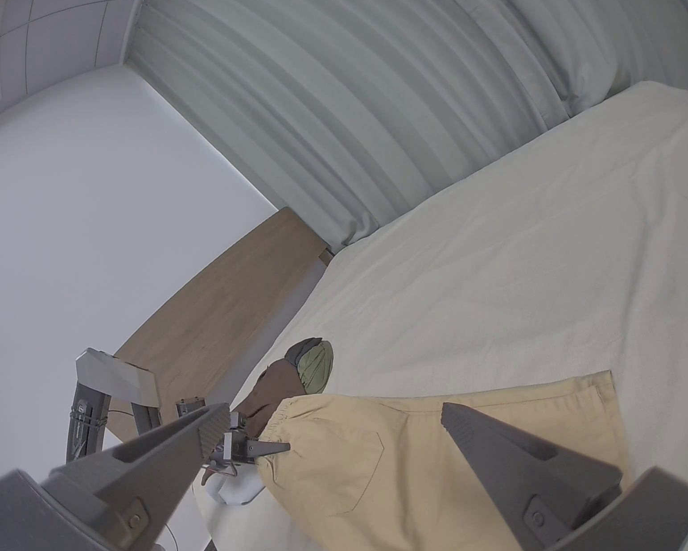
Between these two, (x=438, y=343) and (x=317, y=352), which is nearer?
(x=438, y=343)

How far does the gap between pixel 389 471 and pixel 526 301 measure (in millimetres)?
307

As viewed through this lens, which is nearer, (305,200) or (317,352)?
(317,352)

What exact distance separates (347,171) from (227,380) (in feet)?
3.92

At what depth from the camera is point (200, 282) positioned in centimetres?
97.2

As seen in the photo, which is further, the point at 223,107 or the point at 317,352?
the point at 223,107

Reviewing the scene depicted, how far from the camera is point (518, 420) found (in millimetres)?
162

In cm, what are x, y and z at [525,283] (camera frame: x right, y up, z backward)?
(29.9, -0.9, -32.3)

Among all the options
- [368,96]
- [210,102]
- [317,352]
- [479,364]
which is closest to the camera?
[479,364]

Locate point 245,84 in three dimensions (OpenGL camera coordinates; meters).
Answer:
(-0.538, 1.089, -1.031)

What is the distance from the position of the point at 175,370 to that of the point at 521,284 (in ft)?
3.69

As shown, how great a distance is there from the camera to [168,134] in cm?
115.3

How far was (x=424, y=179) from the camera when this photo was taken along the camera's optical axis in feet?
3.61

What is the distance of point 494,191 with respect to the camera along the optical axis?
65.6 centimetres

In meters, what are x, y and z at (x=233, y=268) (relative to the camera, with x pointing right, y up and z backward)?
(-0.559, 0.038, -1.100)

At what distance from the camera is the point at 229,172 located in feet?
4.52

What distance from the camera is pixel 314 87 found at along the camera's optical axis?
0.95m

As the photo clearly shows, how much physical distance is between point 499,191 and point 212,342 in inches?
48.31

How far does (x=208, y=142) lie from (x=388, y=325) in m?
1.68

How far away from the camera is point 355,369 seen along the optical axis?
0.48 m

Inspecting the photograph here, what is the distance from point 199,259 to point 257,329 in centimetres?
47.0

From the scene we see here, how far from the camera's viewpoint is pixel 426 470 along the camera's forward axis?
0.19 meters

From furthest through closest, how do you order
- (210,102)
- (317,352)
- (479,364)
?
1. (210,102)
2. (317,352)
3. (479,364)
